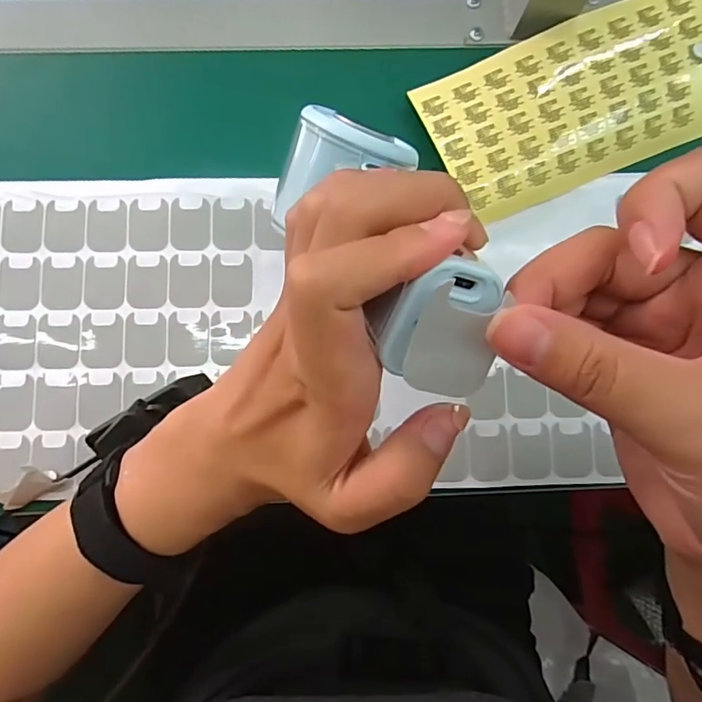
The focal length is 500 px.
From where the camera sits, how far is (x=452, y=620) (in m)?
0.433

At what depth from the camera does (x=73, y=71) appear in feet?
1.096

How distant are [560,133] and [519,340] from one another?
246 millimetres

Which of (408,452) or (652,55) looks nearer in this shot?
(408,452)

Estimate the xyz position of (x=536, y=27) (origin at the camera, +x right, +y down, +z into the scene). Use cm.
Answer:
(12.1, -21.2, 32.1)

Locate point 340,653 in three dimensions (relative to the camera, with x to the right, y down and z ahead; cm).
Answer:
(-0.7, 21.7, 37.4)

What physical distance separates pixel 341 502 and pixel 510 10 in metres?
0.352

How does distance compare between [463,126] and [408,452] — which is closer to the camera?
[408,452]

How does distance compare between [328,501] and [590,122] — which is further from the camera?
[590,122]

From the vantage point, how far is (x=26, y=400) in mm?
311

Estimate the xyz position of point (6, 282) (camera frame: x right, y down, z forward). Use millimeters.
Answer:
(-217, -43, 315)

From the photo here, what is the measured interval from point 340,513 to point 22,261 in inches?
10.91

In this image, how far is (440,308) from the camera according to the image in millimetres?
137

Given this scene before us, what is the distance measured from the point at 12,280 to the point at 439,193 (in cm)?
29.5

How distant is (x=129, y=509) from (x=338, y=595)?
0.267m

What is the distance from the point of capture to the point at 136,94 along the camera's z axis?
0.344 meters

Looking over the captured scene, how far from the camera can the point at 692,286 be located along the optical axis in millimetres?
143

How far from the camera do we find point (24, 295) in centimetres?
31.4

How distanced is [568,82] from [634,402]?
27.6 centimetres

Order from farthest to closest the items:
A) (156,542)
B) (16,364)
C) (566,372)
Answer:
(16,364), (156,542), (566,372)

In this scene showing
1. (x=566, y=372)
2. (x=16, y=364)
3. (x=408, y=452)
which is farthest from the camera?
(x=16, y=364)

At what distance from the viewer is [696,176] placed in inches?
5.26

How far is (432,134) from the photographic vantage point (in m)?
0.317
